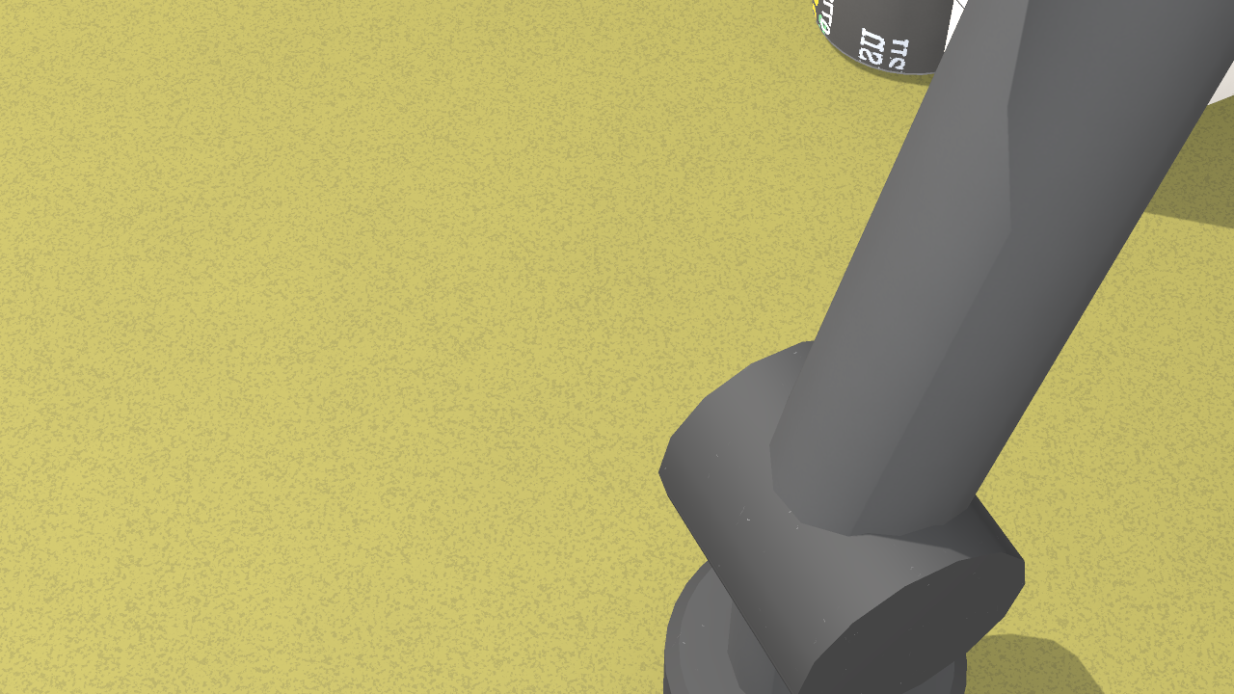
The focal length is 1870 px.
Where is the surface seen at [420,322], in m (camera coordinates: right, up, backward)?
(-0.067, 0.008, -0.642)

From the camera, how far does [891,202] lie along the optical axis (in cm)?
39.1

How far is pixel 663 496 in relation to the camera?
600 mm

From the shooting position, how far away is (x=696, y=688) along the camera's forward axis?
0.522 metres

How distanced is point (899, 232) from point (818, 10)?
1.127 ft

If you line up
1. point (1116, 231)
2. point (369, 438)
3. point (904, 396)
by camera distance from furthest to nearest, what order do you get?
point (369, 438) → point (904, 396) → point (1116, 231)

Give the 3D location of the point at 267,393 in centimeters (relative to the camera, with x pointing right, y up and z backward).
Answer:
(-11.7, -1.6, -62.4)

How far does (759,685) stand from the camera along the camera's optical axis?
0.510m

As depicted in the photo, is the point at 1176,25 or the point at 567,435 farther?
the point at 567,435

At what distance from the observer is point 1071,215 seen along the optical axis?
0.362m

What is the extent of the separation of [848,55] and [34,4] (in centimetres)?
31.8

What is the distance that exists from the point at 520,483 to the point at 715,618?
0.316ft

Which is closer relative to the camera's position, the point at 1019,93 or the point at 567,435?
the point at 1019,93

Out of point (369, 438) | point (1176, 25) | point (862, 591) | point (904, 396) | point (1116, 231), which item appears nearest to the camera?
point (1176, 25)

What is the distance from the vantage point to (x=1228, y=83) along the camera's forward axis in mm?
693

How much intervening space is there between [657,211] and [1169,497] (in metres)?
0.202

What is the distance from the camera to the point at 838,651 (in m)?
0.439

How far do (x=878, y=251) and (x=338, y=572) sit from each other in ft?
0.830

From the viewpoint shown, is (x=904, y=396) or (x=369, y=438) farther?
(x=369, y=438)

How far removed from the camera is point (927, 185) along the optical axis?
37.6 cm

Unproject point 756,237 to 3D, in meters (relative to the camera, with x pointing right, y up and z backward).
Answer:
(0.049, 0.039, -0.663)

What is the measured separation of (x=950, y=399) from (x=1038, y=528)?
20.5cm

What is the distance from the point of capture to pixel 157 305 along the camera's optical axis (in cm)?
64.7
